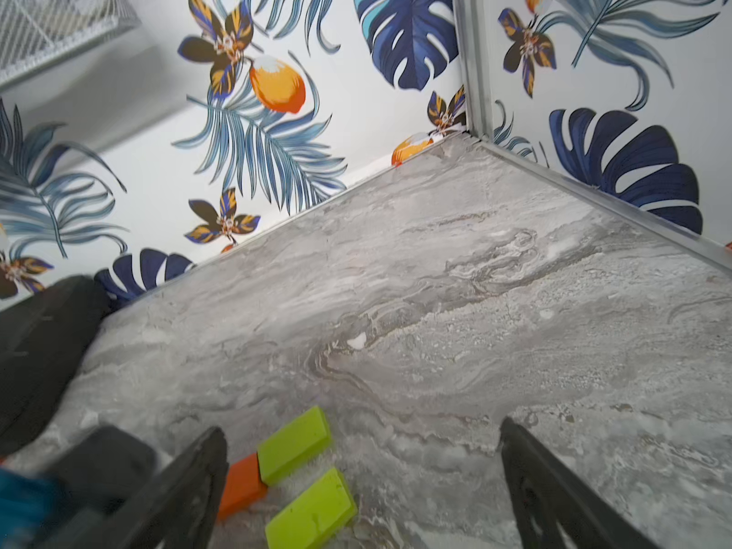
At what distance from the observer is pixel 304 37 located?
0.467m

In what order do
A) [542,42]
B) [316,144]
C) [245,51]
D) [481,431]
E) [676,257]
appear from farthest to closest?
[316,144] > [245,51] > [542,42] > [676,257] > [481,431]

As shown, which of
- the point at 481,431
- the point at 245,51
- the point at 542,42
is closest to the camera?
the point at 481,431

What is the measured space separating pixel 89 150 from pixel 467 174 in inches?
23.30

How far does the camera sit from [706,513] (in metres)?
0.169

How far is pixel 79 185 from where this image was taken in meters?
0.498

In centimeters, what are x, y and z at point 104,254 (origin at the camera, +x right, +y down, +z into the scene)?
(-48.0, -3.5, 56.3)

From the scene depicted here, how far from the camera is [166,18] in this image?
416 millimetres

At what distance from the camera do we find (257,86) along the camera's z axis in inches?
19.11

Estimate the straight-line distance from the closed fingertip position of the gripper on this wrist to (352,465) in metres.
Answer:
0.179

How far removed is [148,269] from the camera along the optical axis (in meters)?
0.598

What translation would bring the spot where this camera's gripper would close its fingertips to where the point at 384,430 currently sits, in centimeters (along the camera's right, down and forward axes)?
(1.5, 7.2, 16.2)

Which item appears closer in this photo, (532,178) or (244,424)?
(244,424)

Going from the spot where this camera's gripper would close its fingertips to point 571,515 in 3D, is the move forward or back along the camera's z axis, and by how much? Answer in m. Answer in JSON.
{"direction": "back", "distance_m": 0.030}

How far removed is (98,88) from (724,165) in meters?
0.740

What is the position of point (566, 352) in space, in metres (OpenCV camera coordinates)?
(0.163, 0.059, 0.249)

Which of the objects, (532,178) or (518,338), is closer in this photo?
(518,338)

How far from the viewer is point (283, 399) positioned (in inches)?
12.31

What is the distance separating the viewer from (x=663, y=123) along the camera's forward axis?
29.8 cm

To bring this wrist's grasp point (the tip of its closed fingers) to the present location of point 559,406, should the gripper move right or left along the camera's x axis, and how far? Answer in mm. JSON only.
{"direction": "right", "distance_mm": 141}

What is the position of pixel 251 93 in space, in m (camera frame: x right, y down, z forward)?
(-0.183, -0.271, 0.488)

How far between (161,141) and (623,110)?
24.97 inches

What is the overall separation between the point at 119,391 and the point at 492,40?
0.712 meters

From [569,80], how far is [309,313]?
1.375 feet

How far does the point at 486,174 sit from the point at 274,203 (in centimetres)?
38.4

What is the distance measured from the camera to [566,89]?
38.2cm
